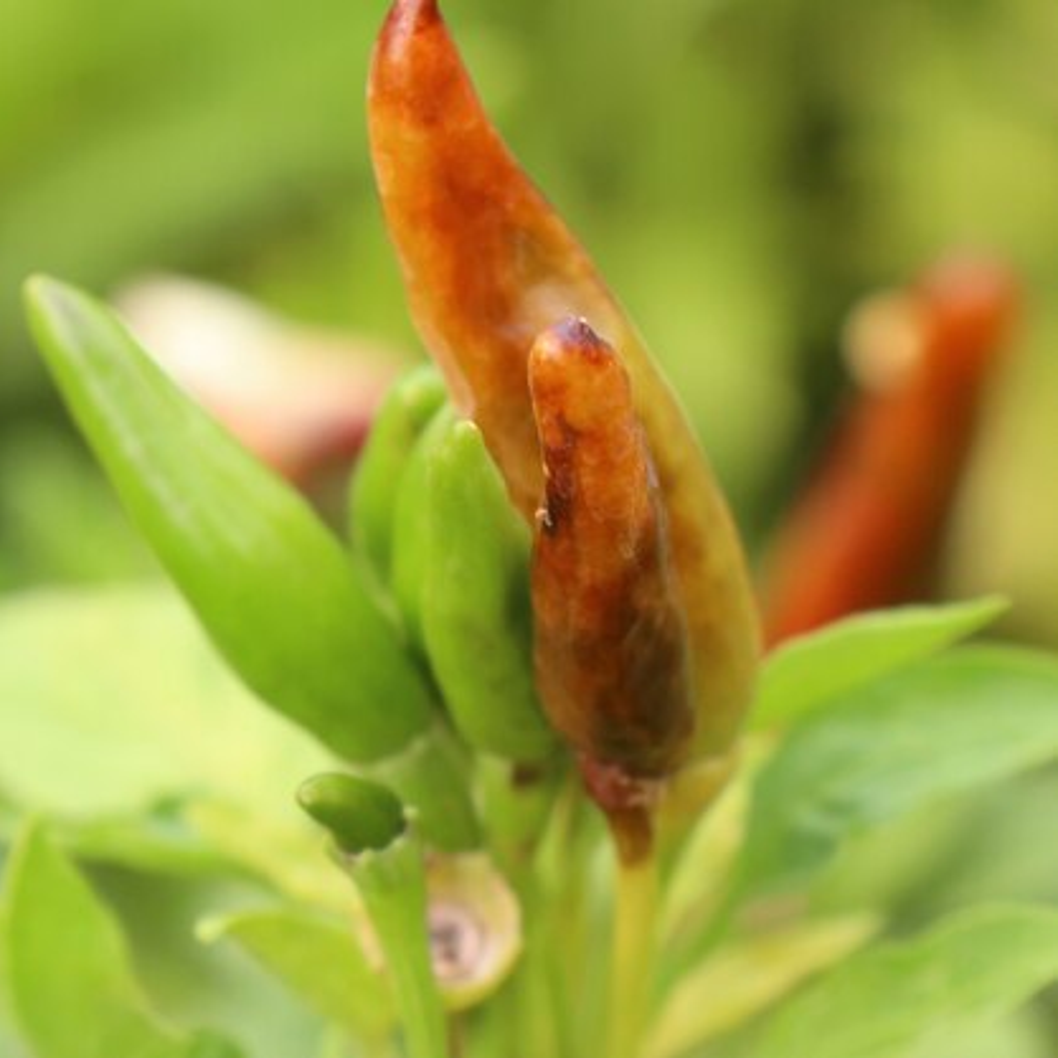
Looking at the blurred red pepper at column 891, row 450 and the green chili pepper at column 234, row 541, what sits nearer the lens is the green chili pepper.
By my estimate, pixel column 612, row 440 is 6.8 inches from the camera.
The camera is separated from the chili pepper at column 605, row 579 by 7.0 inches.
Seen from the camera, pixel column 26, row 886 lies at a depth of 7.4 inches.
Pixel column 617, row 450 appears at a camera distance of 6.8 inches.
Going straight from the green chili pepper at column 234, row 541 to pixel column 612, row 440 covers 0.9 inches.
The chili pepper at column 605, row 579 and the blurred red pepper at column 891, row 450 are 3.5 inches apart.
